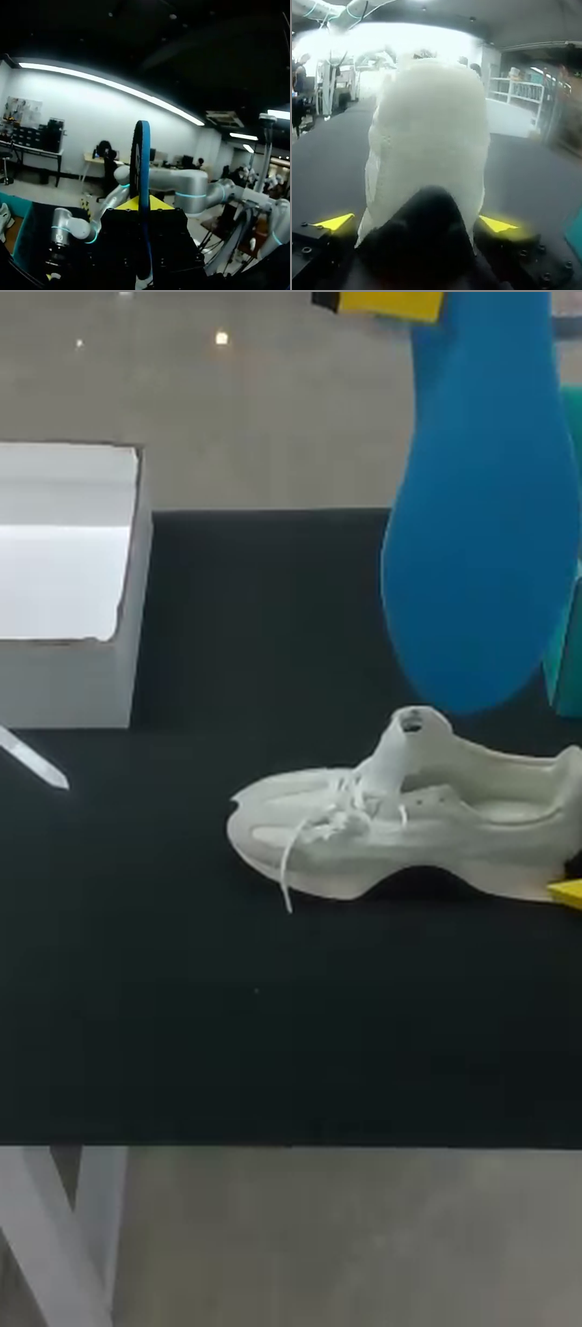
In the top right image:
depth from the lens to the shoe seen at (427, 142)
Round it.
7 cm.
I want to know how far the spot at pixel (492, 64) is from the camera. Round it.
447 cm.
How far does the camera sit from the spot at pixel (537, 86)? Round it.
281 cm.
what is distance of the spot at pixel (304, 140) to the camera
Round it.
26 cm.
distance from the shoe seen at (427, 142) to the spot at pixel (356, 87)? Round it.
379 cm.
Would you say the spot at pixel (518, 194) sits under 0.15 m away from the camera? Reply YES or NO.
NO.
